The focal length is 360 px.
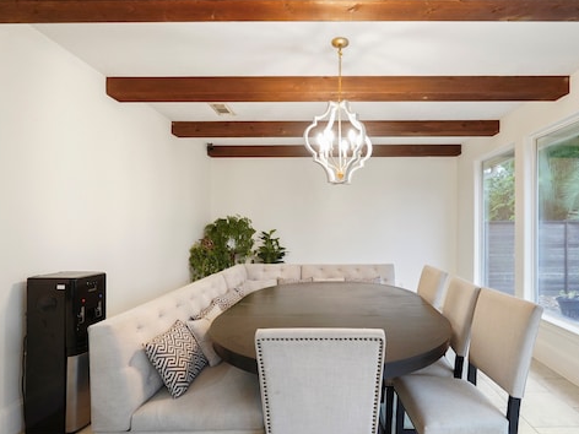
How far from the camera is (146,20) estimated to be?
80.8 inches

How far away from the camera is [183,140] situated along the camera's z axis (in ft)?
15.9

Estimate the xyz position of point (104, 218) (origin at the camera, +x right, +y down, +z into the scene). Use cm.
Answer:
(-155, 2, 310)

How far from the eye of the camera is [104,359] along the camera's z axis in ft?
4.98

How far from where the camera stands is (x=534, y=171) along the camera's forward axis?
147 inches

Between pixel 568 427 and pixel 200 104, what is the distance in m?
4.07

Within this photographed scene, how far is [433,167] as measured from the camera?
18.8ft

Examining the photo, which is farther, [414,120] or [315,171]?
[315,171]

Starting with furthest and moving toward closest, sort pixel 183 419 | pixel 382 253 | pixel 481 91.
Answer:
pixel 382 253 > pixel 481 91 > pixel 183 419

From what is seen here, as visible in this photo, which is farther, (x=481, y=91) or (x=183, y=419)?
(x=481, y=91)

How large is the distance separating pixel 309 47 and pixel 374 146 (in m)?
3.12

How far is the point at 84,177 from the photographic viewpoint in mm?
2868

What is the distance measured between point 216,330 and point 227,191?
420 centimetres

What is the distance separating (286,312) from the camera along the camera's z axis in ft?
7.16

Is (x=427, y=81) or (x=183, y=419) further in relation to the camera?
(x=427, y=81)

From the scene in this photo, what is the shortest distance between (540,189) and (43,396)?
4.56 metres

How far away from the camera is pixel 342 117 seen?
4.26 m

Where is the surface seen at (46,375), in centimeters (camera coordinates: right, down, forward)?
(-147, 96, 221)

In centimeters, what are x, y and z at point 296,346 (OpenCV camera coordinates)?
(3, 46, 126)

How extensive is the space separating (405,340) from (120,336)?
1.26m

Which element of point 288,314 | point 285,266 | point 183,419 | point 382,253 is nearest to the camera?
point 183,419

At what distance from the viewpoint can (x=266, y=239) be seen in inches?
224

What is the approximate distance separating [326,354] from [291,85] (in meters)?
2.48
